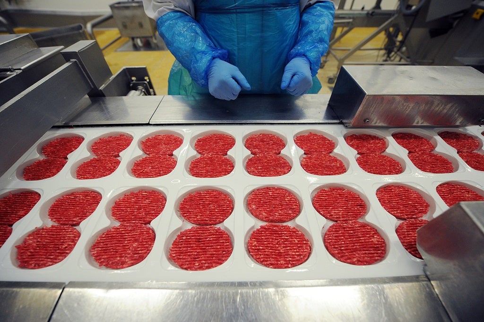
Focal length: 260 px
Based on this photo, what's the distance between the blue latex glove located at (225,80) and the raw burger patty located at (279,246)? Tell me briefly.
Approximately 39.0 cm.
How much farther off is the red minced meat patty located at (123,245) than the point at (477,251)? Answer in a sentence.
I'd say 13.1 cm.
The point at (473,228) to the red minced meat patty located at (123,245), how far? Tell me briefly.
Close to 52.4 cm.
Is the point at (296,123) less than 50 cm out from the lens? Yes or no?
no
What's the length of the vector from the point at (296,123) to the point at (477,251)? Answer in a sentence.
My estimate is 44.6 cm.
